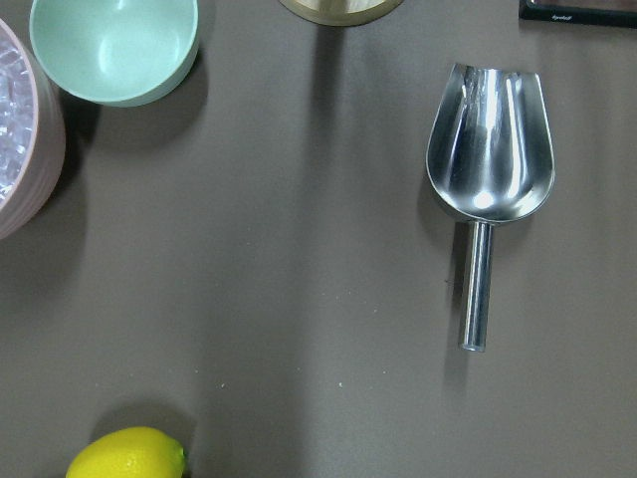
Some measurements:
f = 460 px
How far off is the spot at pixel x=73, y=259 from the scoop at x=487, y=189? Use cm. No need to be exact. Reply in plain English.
The distance separating the scoop at x=487, y=189 and the spot at pixel x=73, y=259 is roughly 35 cm.

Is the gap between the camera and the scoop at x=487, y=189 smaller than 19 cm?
no

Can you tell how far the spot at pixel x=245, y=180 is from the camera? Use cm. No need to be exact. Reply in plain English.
Relative to the camera, the spot at pixel x=245, y=180 sits at a depth of 40 cm.

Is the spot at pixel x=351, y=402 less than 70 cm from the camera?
yes

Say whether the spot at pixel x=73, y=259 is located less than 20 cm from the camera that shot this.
no

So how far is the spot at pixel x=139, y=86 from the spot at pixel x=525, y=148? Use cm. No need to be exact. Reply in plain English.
Going straight from the spot at pixel x=139, y=86 to the spot at pixel x=525, y=148 covers 33 cm.

